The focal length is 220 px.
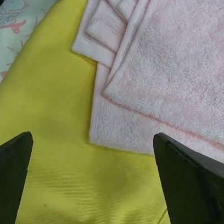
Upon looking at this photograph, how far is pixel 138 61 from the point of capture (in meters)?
0.201

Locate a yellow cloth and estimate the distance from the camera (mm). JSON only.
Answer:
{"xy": [56, 154], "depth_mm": 209}

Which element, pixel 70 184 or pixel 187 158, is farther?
pixel 70 184

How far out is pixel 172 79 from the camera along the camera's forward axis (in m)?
0.201

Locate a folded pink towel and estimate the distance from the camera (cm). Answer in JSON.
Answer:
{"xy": [187, 72], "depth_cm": 19.8}

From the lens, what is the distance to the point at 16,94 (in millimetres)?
199

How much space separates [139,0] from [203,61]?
78 mm

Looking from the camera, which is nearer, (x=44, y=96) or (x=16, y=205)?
(x=16, y=205)

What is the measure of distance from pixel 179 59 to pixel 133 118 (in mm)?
67

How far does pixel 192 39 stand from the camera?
0.198 m

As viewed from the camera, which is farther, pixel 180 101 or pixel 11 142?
pixel 180 101

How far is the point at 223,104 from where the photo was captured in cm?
19.7

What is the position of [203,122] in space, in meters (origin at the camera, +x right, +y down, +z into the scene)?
(0.079, 0.009, 0.194)

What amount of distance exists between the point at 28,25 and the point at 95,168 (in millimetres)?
170

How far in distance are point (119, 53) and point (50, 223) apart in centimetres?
17.6

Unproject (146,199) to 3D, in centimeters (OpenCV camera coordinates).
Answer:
(3.2, 8.1, 20.2)

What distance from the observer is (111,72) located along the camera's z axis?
0.674ft

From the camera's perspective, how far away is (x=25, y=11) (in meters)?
0.229

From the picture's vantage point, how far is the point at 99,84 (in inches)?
8.08
